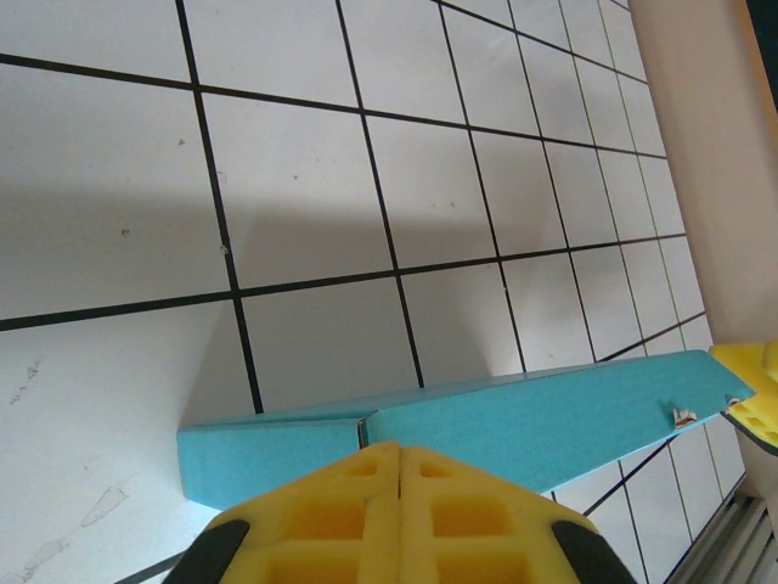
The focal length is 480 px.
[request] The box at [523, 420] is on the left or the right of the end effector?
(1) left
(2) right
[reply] 2
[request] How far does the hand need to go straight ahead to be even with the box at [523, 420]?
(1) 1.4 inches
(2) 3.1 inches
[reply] 1
